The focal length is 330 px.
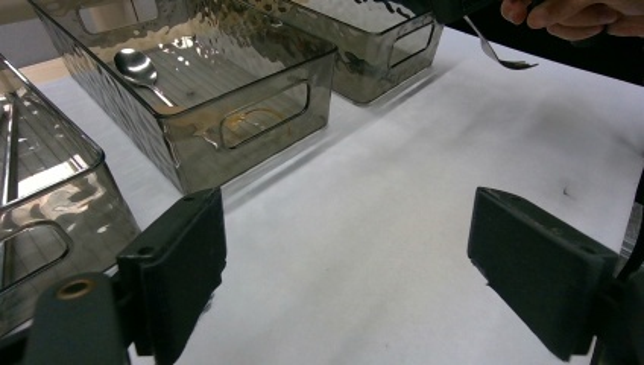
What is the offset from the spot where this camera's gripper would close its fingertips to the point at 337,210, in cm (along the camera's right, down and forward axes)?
(0.3, 1.3, 13.4)

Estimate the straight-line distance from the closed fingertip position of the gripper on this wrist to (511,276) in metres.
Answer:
0.05

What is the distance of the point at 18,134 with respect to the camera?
282 mm

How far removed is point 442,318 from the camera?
0.641 feet

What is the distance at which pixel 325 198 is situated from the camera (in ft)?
0.84

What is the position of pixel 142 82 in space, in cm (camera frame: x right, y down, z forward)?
(-18.6, -10.4, 34.0)

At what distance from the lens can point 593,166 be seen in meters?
0.30

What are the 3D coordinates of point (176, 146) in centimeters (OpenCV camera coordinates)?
(-9.1, -2.3, 20.7)

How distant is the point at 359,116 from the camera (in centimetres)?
33.4

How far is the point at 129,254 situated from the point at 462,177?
27.0cm

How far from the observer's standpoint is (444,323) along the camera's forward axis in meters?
0.19

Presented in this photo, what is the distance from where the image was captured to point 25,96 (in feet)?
1.03

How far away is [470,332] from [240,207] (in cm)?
17.0

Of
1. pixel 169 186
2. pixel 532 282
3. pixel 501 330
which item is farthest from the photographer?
pixel 169 186

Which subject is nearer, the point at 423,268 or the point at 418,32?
the point at 423,268

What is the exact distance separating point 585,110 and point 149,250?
462 millimetres

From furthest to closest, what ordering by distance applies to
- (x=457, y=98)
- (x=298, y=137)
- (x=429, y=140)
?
(x=457, y=98) → (x=429, y=140) → (x=298, y=137)

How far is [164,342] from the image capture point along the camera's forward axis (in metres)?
0.07

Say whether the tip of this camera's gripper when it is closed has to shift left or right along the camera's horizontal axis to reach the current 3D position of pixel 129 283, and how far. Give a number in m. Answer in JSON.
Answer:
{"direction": "left", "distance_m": 0.047}

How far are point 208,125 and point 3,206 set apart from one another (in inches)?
4.22

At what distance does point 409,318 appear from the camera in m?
0.19

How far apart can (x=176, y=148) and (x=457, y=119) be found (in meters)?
0.27

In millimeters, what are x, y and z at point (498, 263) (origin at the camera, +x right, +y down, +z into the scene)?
(46, 21, 86)

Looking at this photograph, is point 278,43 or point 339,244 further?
point 278,43

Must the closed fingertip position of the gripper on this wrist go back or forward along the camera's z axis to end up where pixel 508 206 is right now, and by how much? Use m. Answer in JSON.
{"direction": "back", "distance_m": 0.031}

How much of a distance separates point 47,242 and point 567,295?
0.872 feet

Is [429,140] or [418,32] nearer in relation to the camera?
[429,140]
